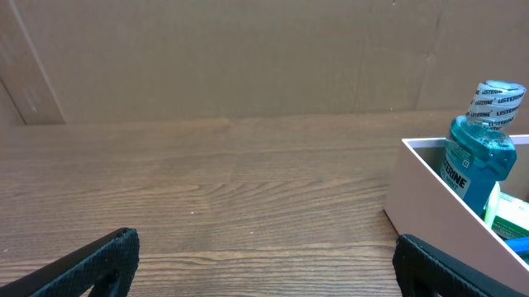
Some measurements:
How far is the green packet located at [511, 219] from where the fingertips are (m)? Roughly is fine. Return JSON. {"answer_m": 0.33}
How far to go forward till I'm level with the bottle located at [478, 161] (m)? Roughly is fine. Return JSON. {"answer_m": 0.13}
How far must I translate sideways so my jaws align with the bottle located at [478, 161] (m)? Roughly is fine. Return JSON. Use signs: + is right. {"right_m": 0.18}
